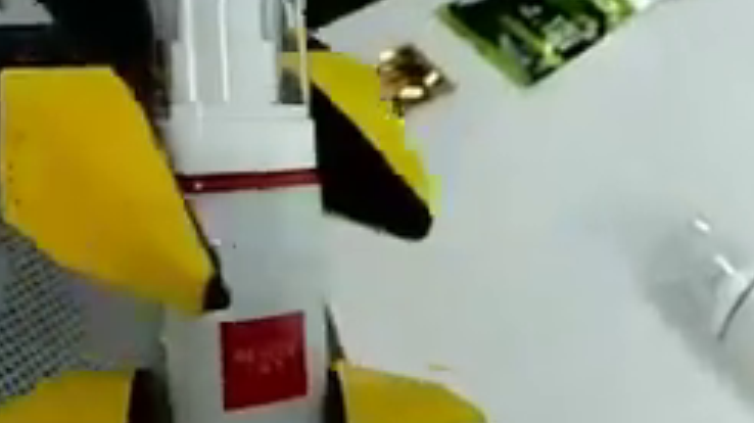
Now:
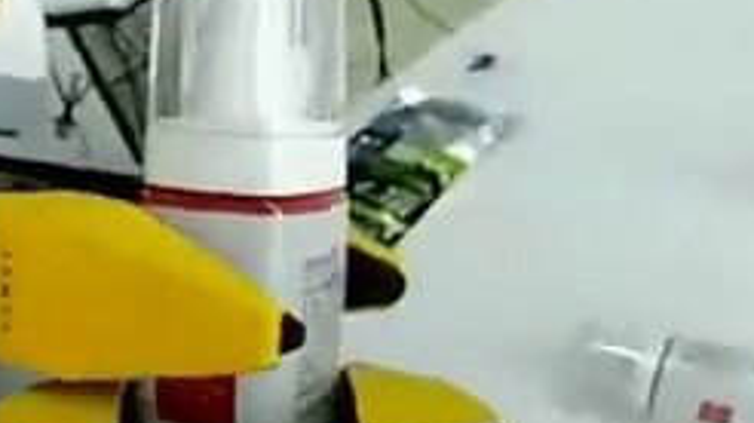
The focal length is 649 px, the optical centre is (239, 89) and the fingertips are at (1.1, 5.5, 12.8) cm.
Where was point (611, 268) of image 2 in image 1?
[740, 167]
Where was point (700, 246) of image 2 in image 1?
out of view
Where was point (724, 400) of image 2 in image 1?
out of view
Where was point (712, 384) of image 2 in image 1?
out of view
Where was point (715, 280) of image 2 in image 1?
out of view
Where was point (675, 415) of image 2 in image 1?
[743, 353]
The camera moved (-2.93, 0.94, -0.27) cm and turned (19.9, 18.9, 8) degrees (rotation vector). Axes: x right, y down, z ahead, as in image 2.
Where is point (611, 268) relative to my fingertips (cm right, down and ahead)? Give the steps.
In image 1: (740, 167)
Lens distortion: too large to triangulate
Depth ≈ 27.8 cm
Right of the camera ≈ 18.7 cm
Down from the camera ≈ 9.0 cm
From the fingertips = (right, down, depth) - fingertips = (18.7, 9.0, 27.8) - (1.1, 5.5, 12.8) = (17.6, 3.5, 15.0) cm
Between the fingers? no
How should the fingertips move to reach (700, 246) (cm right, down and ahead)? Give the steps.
In image 1: out of view, so can't triangulate
Depth ≈ 25.9 cm
Right of the camera ≈ 23.2 cm
Down from the camera ≈ 7.9 cm
From the fingertips = (right, down, depth) - fingertips = (23.2, 7.9, 25.9) - (1.1, 5.5, 12.8) = (22.1, 2.4, 13.1) cm
Between the fingers? no
